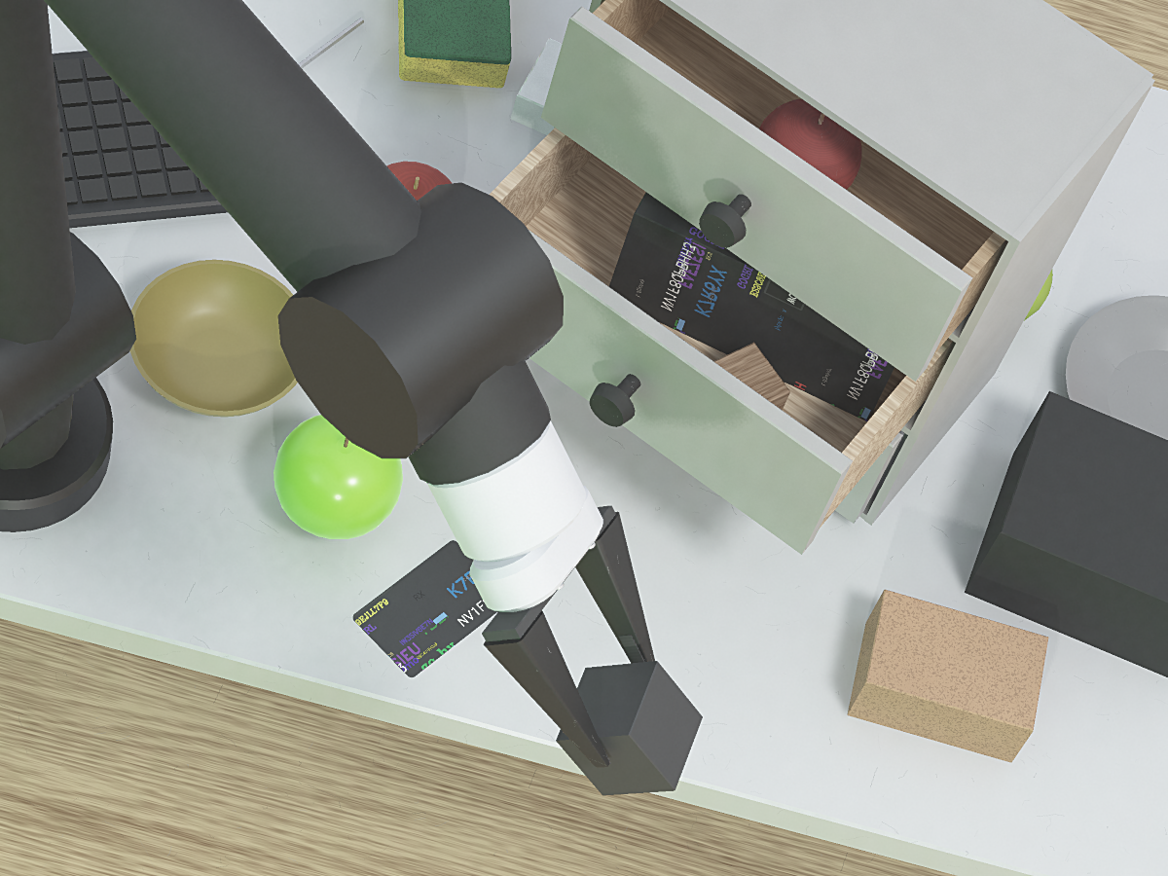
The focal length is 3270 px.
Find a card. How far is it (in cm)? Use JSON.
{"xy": [425, 610], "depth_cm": 198.1}
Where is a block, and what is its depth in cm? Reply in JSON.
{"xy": [636, 728], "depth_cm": 160.1}
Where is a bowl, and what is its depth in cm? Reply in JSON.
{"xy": [213, 338], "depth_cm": 204.9}
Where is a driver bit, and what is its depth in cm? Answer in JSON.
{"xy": [331, 43], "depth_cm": 218.4}
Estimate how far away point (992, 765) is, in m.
2.00
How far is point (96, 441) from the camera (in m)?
1.96
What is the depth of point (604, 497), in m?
2.05
